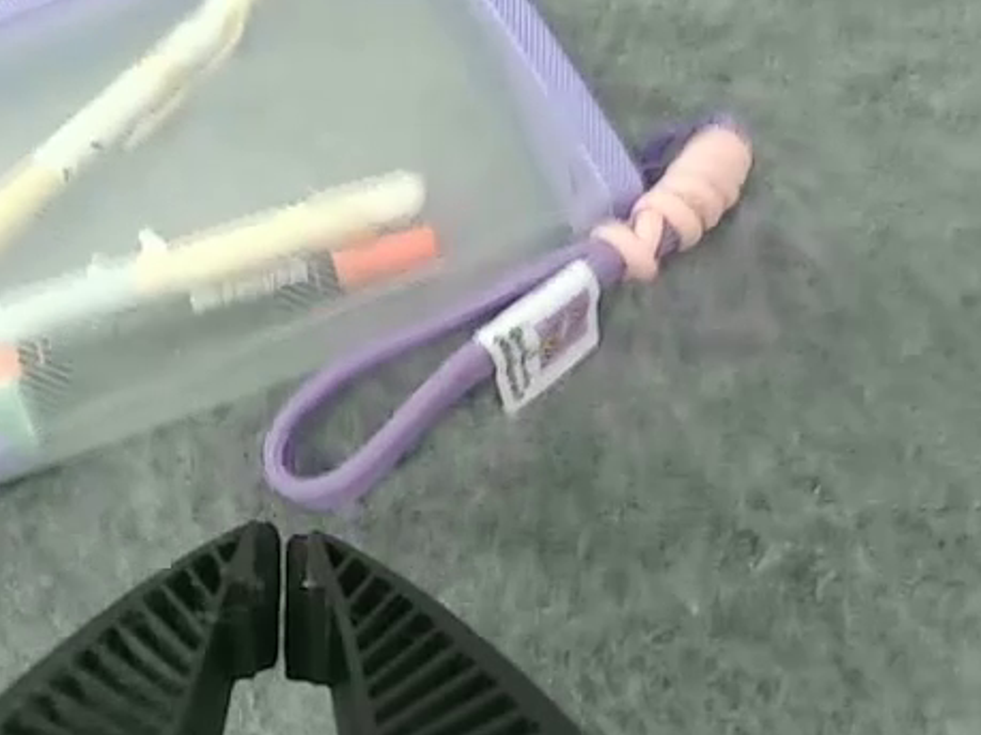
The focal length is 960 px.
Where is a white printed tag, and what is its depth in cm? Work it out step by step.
Location: (543, 334)
Opposite edges: (496, 371), (599, 294)
Span in pixels = sqrt((599 - 496)**2 + (371 - 294)**2) = 129 px
True span ~ 2.8 cm
Distance = focal length * true span / span in pixels = 960 * 2.8 / 129 = 20.8 cm
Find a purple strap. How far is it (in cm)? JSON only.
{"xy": [325, 492], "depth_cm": 21.3}
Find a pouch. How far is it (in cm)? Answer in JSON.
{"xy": [88, 210], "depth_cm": 24.5}
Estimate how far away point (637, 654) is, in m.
0.201
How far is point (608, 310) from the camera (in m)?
0.230
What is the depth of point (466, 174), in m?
0.245
